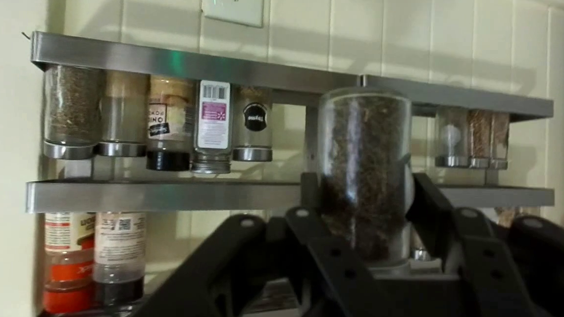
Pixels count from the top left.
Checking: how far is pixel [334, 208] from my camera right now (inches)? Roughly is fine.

6 in.

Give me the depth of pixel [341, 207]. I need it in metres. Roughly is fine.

0.15 m.

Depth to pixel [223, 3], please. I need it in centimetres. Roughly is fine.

43 cm.

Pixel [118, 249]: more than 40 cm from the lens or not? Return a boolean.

False

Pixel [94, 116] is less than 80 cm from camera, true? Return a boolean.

True

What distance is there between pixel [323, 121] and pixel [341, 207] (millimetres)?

38 mm.

